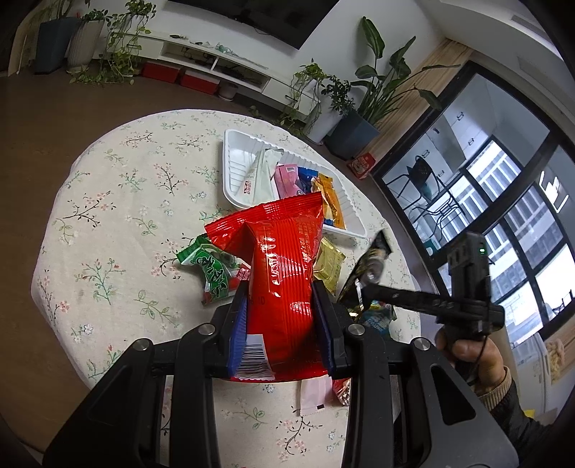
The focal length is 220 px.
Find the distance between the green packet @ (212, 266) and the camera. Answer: About 19.9 cm.
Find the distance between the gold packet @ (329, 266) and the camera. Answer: About 30.3 cm.
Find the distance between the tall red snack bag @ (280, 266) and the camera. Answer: About 11.0 cm.
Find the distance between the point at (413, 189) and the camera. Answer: About 251.2 cm.
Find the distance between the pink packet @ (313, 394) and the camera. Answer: About 18.6 cm.
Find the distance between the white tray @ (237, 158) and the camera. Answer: About 37.9 cm.
